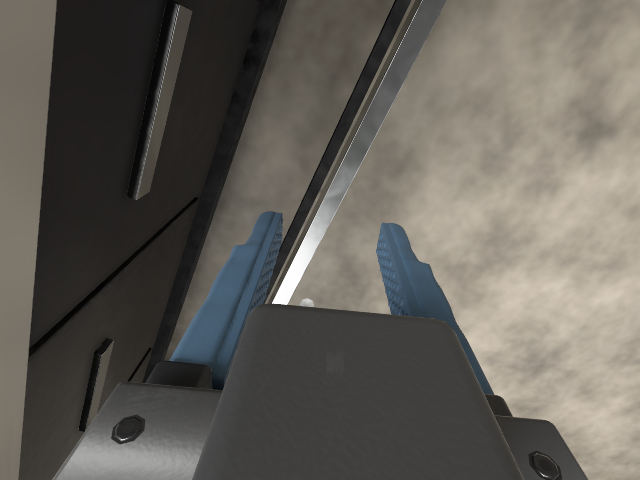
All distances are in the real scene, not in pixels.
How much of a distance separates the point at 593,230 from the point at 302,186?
922 mm

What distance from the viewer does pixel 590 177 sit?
3.177ft

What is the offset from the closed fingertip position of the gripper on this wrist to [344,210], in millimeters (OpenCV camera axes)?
(71, -88, 868)

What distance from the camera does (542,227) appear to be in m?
1.04

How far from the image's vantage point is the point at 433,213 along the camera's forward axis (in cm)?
103.3

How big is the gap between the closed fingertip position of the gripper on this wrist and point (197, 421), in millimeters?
121

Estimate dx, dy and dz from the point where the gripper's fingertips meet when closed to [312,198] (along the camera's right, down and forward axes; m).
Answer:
(-0.026, -0.112, 0.759)

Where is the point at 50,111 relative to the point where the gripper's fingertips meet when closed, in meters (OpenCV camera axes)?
(-0.234, -0.105, 0.113)

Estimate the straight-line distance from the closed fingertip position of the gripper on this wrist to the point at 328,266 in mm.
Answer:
966

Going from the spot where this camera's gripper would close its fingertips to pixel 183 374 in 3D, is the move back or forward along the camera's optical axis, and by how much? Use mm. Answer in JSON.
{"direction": "back", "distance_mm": 97}

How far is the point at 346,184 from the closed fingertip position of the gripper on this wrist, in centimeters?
36.8

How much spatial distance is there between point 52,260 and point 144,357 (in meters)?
0.88

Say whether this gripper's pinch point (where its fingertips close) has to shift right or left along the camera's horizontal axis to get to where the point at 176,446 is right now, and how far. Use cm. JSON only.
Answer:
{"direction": "left", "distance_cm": 2.8}

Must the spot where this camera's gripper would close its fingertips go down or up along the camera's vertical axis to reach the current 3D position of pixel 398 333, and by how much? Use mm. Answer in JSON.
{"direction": "down", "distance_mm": 17}

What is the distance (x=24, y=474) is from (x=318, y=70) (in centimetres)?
101.2

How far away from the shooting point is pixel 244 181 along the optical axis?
1004 mm

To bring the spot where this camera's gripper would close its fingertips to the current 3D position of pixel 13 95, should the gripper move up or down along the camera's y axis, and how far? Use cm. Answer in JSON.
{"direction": "up", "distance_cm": 3.9}

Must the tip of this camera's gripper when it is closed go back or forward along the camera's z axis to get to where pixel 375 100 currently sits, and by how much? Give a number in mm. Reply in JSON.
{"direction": "forward", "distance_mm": 301}

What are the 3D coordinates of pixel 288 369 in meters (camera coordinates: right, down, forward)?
(-0.004, 0.015, 0.039)

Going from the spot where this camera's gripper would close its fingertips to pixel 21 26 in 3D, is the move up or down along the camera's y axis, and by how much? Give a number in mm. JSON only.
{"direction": "up", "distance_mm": 55}
